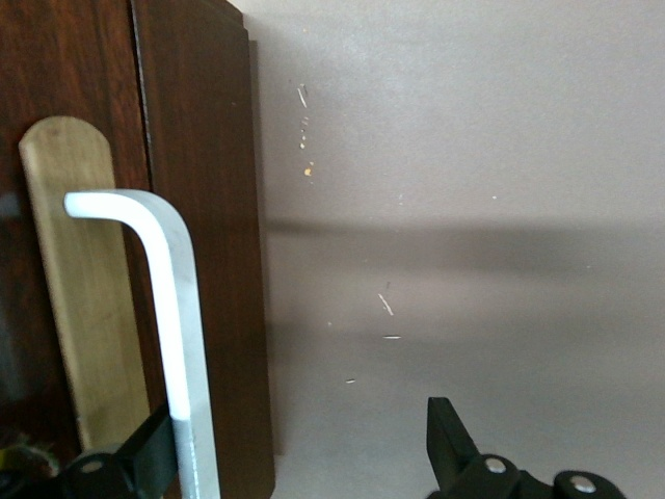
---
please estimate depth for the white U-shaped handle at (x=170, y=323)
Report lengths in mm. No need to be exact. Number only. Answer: 117
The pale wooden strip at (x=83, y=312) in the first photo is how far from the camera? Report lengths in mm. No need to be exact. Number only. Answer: 122
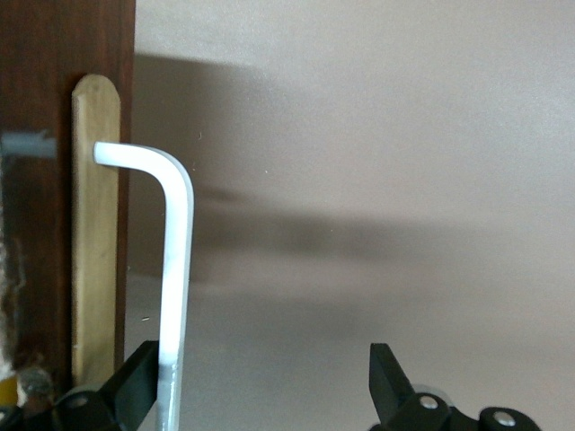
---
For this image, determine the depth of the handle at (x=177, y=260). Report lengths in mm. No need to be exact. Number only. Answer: 121
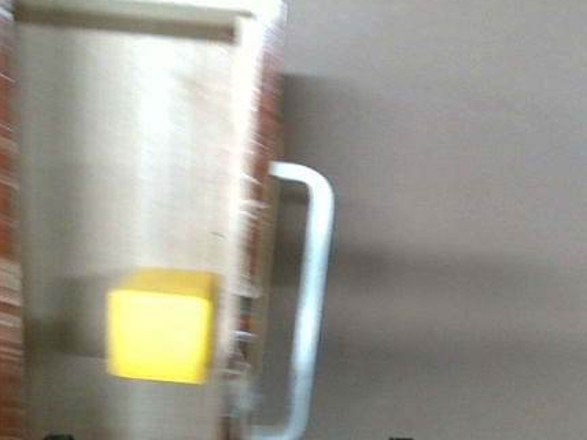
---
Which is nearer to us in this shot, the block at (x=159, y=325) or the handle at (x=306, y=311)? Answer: block
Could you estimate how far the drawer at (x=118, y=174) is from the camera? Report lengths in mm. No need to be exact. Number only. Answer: 285
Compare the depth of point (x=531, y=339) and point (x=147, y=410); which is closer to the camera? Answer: point (x=147, y=410)
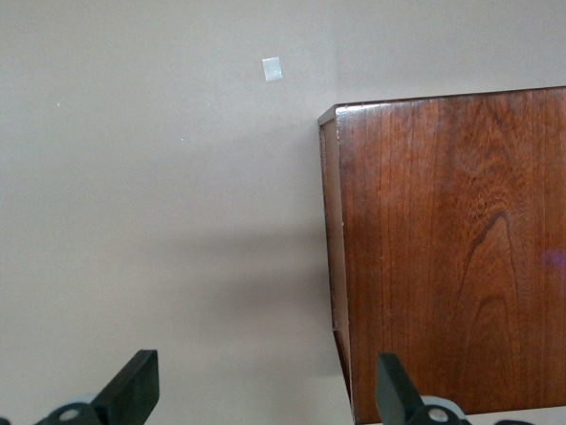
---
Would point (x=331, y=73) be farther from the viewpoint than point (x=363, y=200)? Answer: Yes
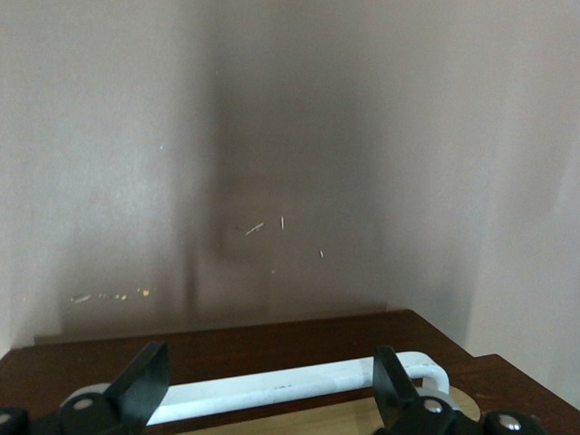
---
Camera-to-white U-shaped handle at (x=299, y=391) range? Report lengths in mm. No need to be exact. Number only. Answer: 180
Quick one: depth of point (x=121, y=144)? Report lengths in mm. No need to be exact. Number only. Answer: 252
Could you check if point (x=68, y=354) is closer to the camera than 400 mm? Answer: Yes
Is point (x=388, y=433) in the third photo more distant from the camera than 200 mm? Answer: Yes
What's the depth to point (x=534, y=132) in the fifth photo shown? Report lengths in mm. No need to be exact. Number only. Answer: 352
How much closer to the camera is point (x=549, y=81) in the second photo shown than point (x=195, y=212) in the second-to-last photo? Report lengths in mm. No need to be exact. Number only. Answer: 315
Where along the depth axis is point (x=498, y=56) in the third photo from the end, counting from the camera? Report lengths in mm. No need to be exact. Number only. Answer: 410
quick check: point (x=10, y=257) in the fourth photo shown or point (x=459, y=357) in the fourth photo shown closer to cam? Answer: point (x=459, y=357) in the fourth photo shown
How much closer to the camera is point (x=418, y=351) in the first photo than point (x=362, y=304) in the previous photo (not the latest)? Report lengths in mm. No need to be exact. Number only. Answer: 100
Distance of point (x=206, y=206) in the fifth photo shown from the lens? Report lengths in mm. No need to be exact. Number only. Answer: 278
